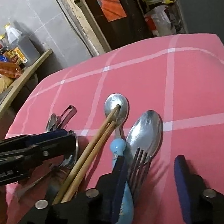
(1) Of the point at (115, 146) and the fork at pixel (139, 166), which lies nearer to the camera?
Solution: fork at pixel (139, 166)
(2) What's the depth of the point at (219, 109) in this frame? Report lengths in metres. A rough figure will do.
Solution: 0.12
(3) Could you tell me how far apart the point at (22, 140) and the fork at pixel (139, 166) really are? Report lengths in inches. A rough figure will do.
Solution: 6
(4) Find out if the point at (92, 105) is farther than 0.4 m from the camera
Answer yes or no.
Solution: No
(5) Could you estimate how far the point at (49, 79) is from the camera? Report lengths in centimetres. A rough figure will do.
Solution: 40
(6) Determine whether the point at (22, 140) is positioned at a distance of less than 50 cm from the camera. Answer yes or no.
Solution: Yes
